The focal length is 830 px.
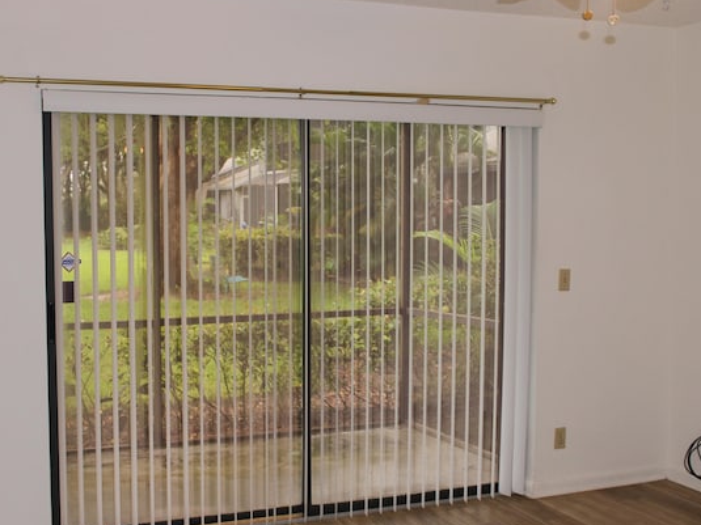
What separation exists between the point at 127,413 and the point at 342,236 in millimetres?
1239

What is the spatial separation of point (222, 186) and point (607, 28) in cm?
219

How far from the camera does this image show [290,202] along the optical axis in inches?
149

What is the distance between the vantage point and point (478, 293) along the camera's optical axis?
13.7 ft

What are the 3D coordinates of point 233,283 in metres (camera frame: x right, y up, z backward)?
(-0.52, -0.09, -3.69)

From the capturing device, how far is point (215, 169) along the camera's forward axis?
11.9ft

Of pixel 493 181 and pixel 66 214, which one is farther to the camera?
pixel 493 181

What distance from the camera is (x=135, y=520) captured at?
3.61m

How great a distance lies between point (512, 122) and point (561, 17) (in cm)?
61

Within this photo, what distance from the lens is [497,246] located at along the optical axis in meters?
4.20

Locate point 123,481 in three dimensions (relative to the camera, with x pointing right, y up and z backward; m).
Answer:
(-0.98, -0.95, -3.59)

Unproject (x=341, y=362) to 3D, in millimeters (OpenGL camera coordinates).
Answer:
(-43, -468, -3919)

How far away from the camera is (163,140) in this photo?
3.55m

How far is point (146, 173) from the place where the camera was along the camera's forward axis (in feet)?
11.6

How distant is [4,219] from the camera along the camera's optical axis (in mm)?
3330

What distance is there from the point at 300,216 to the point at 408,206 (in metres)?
0.54

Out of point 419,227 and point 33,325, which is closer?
point 33,325

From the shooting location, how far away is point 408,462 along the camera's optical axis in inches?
160

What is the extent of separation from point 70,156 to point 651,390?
3254 millimetres

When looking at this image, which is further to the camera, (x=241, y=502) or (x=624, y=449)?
(x=624, y=449)

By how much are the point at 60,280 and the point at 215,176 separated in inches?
31.1
